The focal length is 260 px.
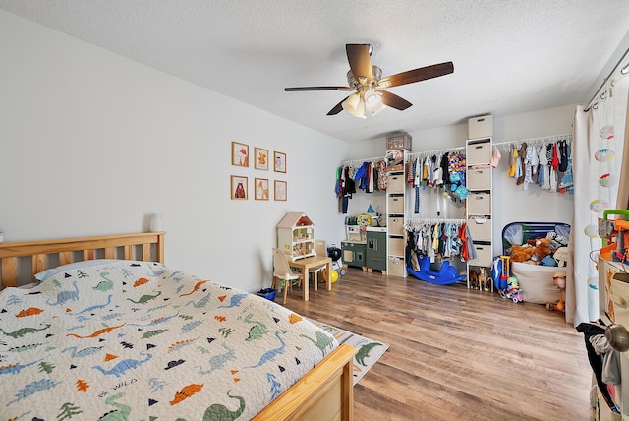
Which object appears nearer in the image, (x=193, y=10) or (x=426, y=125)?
(x=193, y=10)

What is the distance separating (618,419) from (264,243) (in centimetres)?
323

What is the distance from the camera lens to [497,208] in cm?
392

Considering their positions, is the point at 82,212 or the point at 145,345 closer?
the point at 145,345

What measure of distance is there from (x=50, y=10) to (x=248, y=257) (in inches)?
107

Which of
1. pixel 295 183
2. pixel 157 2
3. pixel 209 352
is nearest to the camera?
pixel 209 352

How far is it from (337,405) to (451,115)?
388cm

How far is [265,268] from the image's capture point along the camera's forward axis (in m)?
3.63

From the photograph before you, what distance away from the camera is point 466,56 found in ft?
7.52

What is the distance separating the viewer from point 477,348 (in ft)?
7.22

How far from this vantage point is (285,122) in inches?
154

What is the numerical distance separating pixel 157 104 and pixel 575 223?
4.26 m

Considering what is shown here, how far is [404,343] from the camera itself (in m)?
2.28

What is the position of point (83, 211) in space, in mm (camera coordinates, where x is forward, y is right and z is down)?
(2119, -1864, 12)

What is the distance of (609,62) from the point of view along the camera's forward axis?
7.64 ft

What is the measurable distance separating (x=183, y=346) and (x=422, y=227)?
3824 millimetres

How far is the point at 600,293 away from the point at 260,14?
2.64 m

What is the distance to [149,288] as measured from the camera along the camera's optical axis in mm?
1829

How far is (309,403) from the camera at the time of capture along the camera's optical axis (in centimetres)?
100

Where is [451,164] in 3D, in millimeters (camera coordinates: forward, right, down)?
(3936, 2051, -684)

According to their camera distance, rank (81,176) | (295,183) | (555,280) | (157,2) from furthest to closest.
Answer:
(295,183) → (555,280) → (81,176) → (157,2)

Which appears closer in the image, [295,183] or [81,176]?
[81,176]

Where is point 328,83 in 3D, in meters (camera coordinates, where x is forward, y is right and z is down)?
(2.77, 0.15, -1.34)
